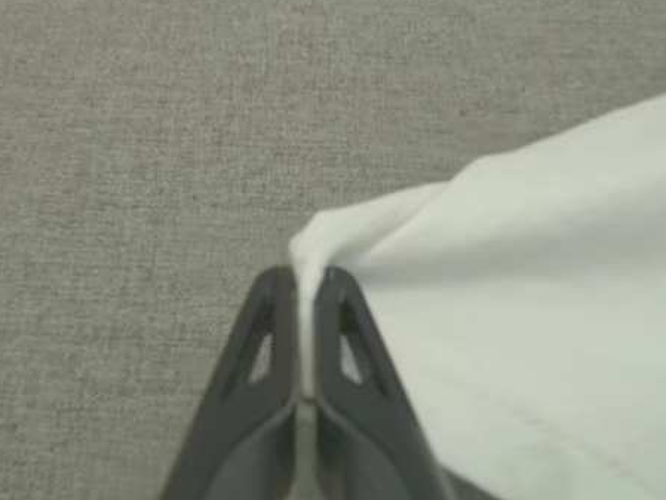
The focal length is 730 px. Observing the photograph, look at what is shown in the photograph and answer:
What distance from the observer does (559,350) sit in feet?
0.40

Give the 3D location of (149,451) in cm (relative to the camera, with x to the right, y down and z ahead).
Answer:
(-3.4, 3.8, 13.3)

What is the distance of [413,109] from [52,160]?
9.0cm

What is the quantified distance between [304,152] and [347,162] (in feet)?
0.04

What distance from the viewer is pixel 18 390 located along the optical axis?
0.455 feet

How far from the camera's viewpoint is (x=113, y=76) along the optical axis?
18.9cm

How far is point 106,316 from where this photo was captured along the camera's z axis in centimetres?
14.8

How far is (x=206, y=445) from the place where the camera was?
0.238ft

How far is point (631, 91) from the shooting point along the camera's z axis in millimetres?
192

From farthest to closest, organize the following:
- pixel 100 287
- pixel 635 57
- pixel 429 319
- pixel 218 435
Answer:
pixel 635 57
pixel 100 287
pixel 429 319
pixel 218 435

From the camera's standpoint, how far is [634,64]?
19.8 cm

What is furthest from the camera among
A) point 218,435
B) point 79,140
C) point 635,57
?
point 635,57

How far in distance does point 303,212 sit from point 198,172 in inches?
1.09

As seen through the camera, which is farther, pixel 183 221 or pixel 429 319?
pixel 183 221

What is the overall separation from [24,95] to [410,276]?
12.2 centimetres

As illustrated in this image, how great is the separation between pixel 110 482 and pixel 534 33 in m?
0.16

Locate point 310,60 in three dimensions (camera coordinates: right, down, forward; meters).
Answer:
(-0.006, -0.051, 0.195)

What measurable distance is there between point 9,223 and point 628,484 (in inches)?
5.32

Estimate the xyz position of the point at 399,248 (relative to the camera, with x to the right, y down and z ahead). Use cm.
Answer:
(1.1, 0.0, 11.8)

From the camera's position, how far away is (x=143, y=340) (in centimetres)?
14.6

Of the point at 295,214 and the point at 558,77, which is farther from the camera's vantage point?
the point at 558,77

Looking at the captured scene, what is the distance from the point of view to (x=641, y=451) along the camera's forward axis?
0.12m

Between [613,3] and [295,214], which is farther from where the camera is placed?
[613,3]
